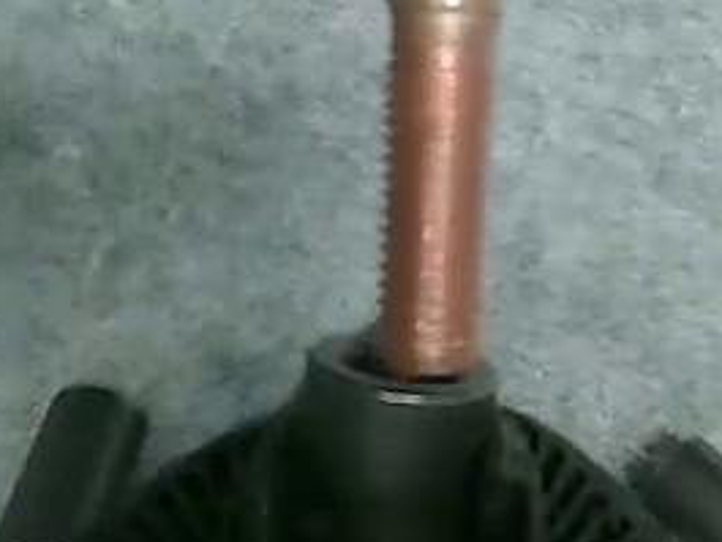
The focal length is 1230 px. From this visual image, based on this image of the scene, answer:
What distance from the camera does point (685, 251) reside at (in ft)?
0.924

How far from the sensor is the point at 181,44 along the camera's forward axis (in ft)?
1.037

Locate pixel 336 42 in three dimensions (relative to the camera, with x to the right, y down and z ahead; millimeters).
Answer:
(-7, -61, 323)

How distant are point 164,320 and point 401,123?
0.152 metres

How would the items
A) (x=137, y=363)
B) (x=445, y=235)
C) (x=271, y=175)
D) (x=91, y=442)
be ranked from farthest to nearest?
(x=271, y=175), (x=137, y=363), (x=91, y=442), (x=445, y=235)

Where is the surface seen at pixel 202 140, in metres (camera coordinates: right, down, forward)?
(-0.037, -0.031, 0.292)

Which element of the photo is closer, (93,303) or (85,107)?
(93,303)

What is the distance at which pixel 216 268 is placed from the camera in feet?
0.869

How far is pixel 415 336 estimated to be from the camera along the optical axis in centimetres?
11.1

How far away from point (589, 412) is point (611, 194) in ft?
0.220

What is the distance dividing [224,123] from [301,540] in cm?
19.3

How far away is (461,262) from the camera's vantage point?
0.355ft

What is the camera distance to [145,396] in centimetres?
24.1

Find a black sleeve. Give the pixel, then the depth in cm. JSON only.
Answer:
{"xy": [371, 518], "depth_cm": 11.3}

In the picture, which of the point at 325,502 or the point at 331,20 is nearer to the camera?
the point at 325,502

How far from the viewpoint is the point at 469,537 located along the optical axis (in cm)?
11.9

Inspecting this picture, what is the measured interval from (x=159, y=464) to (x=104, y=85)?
0.111m

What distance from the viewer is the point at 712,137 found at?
12.24 inches
